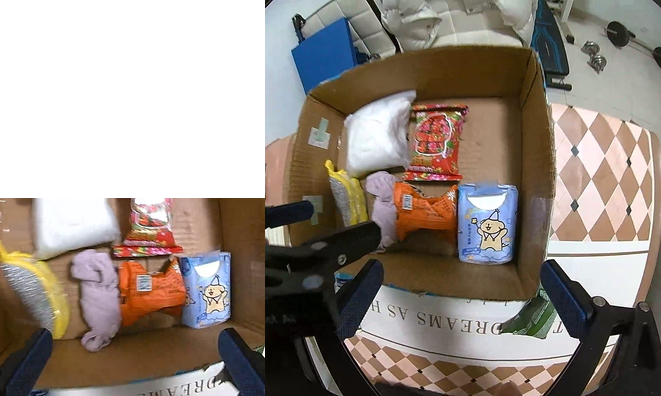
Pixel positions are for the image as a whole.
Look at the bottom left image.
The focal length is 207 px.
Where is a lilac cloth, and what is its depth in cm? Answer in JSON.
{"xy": [98, 295], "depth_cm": 21.6}
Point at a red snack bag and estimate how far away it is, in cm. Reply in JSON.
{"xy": [152, 216], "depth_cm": 22.1}
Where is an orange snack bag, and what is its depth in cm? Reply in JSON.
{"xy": [149, 291], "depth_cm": 21.0}
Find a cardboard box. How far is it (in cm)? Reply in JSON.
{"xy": [247, 229], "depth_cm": 22.5}
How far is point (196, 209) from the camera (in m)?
0.267
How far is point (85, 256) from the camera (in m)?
0.207
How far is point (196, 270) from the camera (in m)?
0.237
